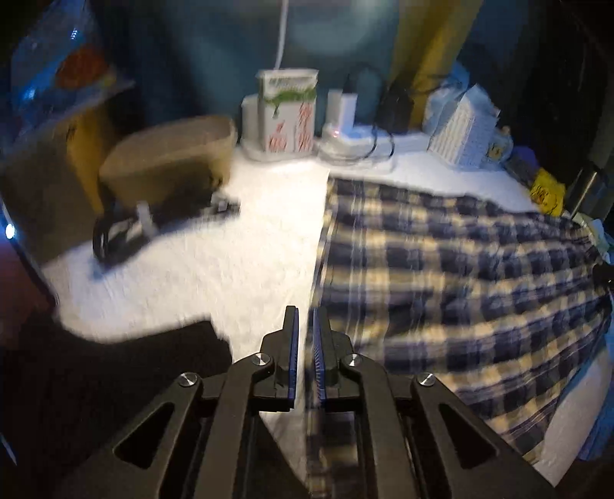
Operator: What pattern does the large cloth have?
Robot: A dark blue and cream check
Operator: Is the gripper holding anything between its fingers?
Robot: No, there is nothing held between the gripper's fingers.
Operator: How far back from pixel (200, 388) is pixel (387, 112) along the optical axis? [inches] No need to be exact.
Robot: Roughly 9 inches.
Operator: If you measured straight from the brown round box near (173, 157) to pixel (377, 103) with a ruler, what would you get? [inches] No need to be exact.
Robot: I'd say 12 inches.
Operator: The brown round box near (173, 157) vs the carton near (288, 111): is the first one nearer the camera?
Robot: yes
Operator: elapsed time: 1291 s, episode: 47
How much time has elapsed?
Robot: The elapsed time is 1291 s.
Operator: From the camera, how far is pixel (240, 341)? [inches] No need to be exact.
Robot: I'd estimate 5 inches.
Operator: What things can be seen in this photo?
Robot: There is a cloth, a small carton, a tan rounded container, some dark cables, a white plug adapter, a yellow packet and a black gripper on or around a white surface.
